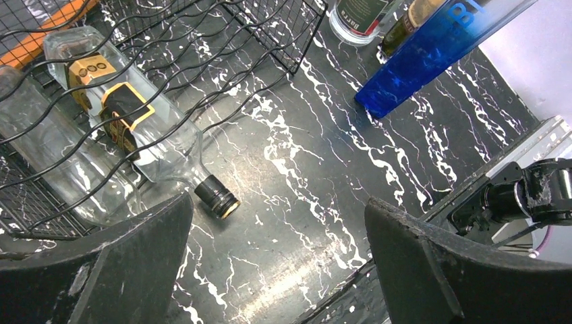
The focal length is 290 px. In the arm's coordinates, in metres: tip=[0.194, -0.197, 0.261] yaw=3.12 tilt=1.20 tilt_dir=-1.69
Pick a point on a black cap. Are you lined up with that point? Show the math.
Black cap: pixel (211, 190)
Going straight down, the gripper lands at: (227, 235)
Gap right in the image ~ -0.027 m
Gap up in the image ~ 0.044 m
Image right, in the arm's axes = (cos(yaw), sin(yaw)) = (cos(3.12), sin(3.12)) = (-1.000, 0.022)
Image up, in the arm's axes = (-sin(yaw), cos(yaw)) = (-0.022, -1.000)
Move = gap right * image right + gap up * image up = -0.027 * (-1.000, 0.022) + 0.044 * (-0.022, -1.000) = (0.026, -0.045) m
Target = tip + move = (0.194, -0.197) + (0.026, -0.045) = (0.220, -0.242) m
Length of the move = sqrt(0.026**2 + (-0.045)**2) = 0.052 m
Lined up (within 0.02 m)? 0.052 >= 0.02, so no
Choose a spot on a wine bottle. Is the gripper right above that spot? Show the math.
Wine bottle: pixel (169, 161)
Going straight down, the gripper lands at: (227, 235)
Gap right in the image ~ -0.074 m
Gap up in the image ~ 0.071 m
Image right, in the arm's axes = (cos(yaw), sin(yaw)) = (cos(3.12), sin(3.12)) = (-1.000, 0.022)
Image up, in the arm's axes = (-sin(yaw), cos(yaw)) = (-0.022, -1.000)
Move = gap right * image right + gap up * image up = -0.074 * (-1.000, 0.022) + 0.071 * (-0.022, -1.000) = (0.072, -0.073) m
Target = tip + move = (0.194, -0.197) + (0.072, -0.073) = (0.266, -0.270) m
Length of the move = sqrt(0.072**2 + (-0.073)**2) = 0.103 m
Lined up (within 0.02 m)? 0.103 >= 0.02, so no
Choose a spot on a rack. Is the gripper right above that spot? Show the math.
Rack: pixel (274, 25)
Going straight down, the gripper lands at: (227, 235)
Gap right in the image ~ 0.057 m
Gap up in the image ~ 0.349 m
Image right, in the arm's axes = (cos(yaw), sin(yaw)) = (cos(3.12), sin(3.12)) = (-1.000, 0.022)
Image up, in the arm's axes = (-sin(yaw), cos(yaw)) = (-0.022, -1.000)
Move = gap right * image right + gap up * image up = 0.057 * (-1.000, 0.022) + 0.349 * (-0.022, -1.000) = (-0.065, -0.348) m
Target = tip + move = (0.194, -0.197) + (-0.065, -0.348) = (0.129, -0.545) m
Length of the move = sqrt((-0.065)**2 + (-0.348)**2) = 0.354 m
Lined up (within 0.02 m)? 0.354 >= 0.02, so no
